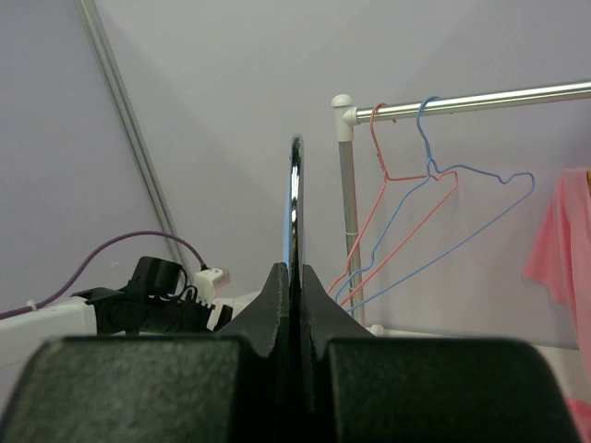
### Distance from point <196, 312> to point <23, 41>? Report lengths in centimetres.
67.4 cm

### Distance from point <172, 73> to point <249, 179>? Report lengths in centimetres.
30.4 cm

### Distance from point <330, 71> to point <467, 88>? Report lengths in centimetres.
24.8 cm

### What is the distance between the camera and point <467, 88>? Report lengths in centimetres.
60.6 cm

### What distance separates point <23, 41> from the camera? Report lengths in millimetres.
741 mm

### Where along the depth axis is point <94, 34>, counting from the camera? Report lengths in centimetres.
86.1 cm

